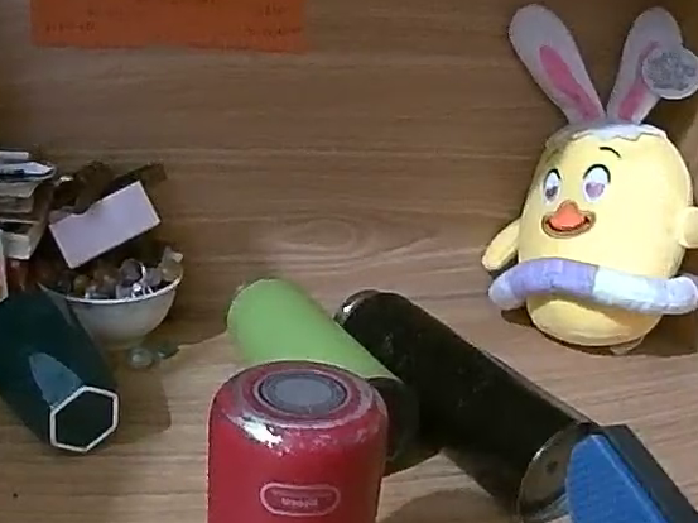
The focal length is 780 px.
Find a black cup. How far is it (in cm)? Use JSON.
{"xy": [471, 408], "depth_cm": 40.3}
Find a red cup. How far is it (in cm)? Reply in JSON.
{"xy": [294, 518], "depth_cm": 23.9}
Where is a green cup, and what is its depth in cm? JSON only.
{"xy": [294, 332], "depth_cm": 47.3}
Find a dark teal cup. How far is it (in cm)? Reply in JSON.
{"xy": [48, 383], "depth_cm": 41.8}
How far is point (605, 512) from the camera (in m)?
0.10
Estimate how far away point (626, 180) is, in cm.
53.7
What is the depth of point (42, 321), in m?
0.45
